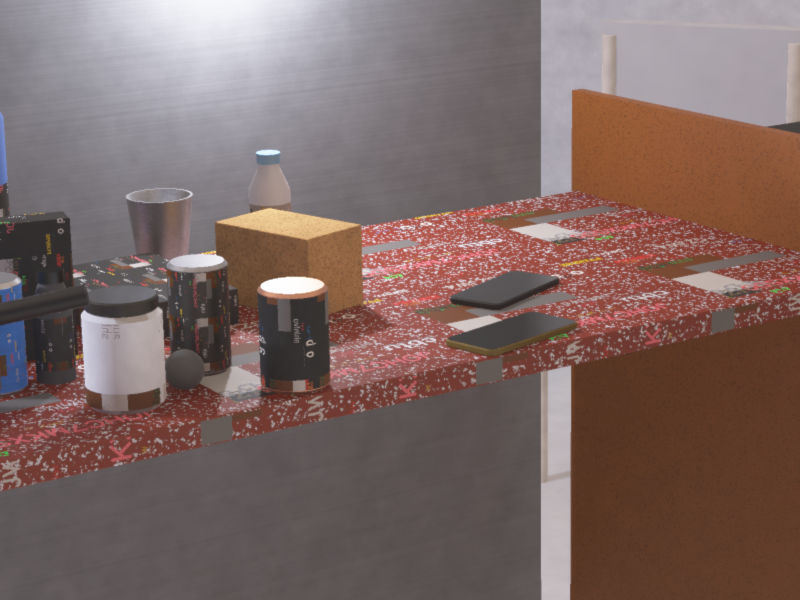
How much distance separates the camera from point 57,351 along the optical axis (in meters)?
2.26

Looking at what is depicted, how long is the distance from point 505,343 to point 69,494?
32.77 inches

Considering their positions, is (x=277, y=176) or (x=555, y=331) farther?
(x=277, y=176)

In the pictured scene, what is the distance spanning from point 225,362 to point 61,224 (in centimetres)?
24.0

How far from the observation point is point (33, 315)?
209.7 centimetres

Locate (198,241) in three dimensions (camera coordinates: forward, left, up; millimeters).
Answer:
(2953, 281, 81)

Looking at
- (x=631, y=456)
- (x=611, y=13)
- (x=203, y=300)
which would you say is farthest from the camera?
(x=611, y=13)

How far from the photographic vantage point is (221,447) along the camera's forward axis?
9.991ft

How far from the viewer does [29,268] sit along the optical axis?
2333mm

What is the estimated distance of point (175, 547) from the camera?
303.8cm

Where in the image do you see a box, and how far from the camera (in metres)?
(292, 254), 2.492 metres

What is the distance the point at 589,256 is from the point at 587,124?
396 mm

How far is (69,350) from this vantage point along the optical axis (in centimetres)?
227.1

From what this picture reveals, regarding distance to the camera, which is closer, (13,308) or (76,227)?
(13,308)

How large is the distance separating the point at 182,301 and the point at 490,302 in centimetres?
43.1

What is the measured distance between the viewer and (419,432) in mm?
3237

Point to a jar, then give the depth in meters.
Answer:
(123,350), 2.143 meters

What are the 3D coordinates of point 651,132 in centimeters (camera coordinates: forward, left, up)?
(299.2, -35.5, 23.6)

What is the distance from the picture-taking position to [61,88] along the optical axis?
109.83 inches
